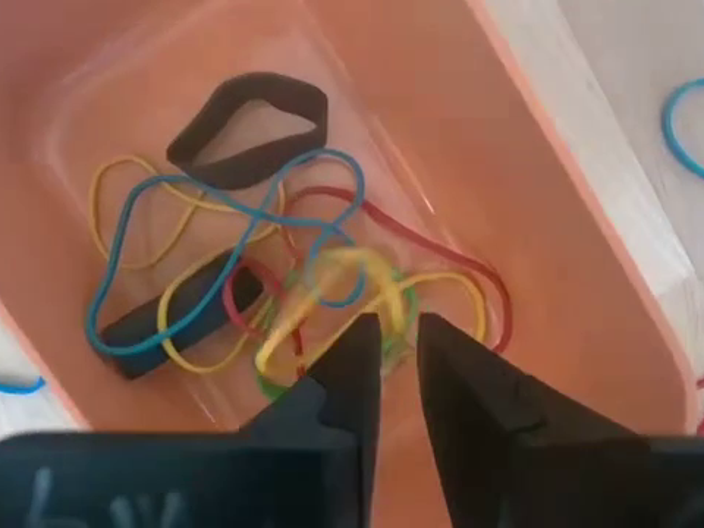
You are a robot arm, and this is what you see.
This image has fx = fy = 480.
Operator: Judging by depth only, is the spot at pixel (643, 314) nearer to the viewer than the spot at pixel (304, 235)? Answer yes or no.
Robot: Yes.
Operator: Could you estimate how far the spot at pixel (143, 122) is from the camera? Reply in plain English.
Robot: The depth is 16.9 centimeters.
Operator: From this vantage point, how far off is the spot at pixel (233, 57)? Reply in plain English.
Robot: It's 16.8 centimeters away.
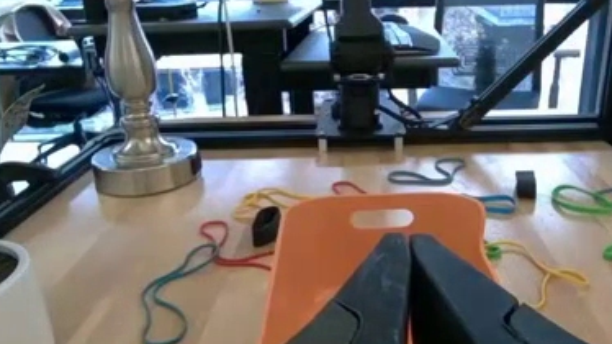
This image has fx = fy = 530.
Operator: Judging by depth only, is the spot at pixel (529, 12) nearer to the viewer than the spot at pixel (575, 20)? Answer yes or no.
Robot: No.
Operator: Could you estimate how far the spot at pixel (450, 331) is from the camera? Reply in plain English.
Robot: The depth is 7.3 centimeters.
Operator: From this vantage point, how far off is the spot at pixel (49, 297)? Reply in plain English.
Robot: It's 43.9 centimeters away.
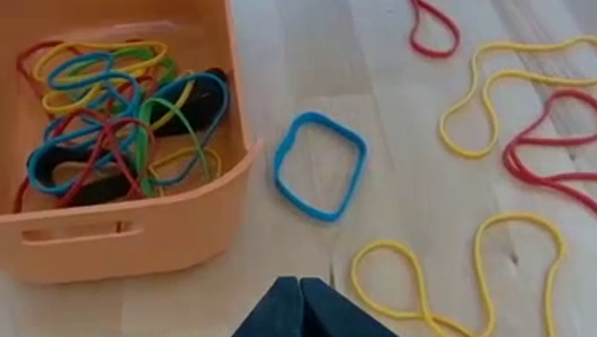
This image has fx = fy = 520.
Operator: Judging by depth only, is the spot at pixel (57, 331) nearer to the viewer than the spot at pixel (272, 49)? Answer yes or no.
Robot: Yes.
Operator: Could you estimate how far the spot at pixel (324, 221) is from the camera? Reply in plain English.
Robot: The depth is 26.2 centimeters.
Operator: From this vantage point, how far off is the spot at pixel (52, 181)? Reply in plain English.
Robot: It's 25.8 centimeters away.
